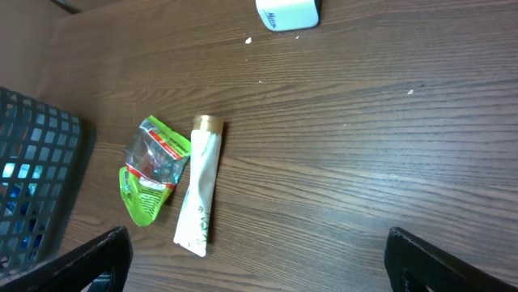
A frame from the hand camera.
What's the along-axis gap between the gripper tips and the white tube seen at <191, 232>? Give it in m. 0.235 m
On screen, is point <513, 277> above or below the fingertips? Below
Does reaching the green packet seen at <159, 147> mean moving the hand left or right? Left
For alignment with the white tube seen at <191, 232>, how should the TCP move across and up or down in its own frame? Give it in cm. Left: 10.1 cm, then down: 21.5 cm
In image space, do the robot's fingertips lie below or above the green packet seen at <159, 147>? Below
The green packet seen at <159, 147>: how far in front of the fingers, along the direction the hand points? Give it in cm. 34.5 cm
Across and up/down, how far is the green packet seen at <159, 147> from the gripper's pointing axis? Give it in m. Left: 0.174 m, then down: 0.124 m
